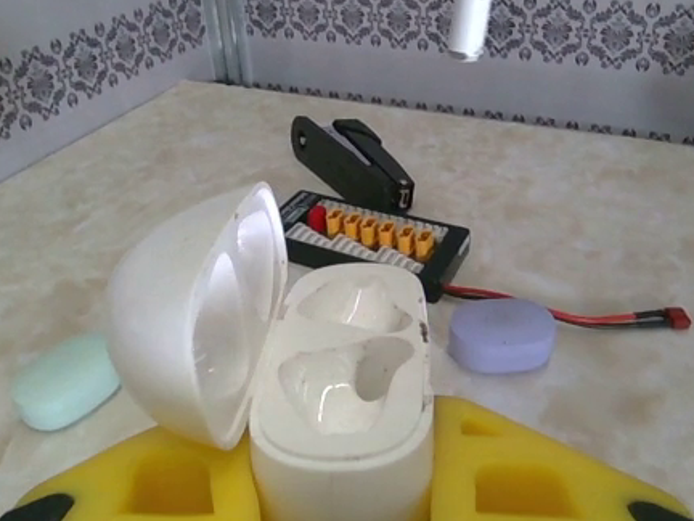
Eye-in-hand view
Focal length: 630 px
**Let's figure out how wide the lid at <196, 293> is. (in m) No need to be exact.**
Best guess: 0.02 m.

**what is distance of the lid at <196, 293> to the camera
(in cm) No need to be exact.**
The depth is 6 cm.

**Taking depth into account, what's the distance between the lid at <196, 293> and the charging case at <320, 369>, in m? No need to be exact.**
Looks like 0.02 m.

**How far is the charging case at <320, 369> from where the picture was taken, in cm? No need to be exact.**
Depth: 8 cm.

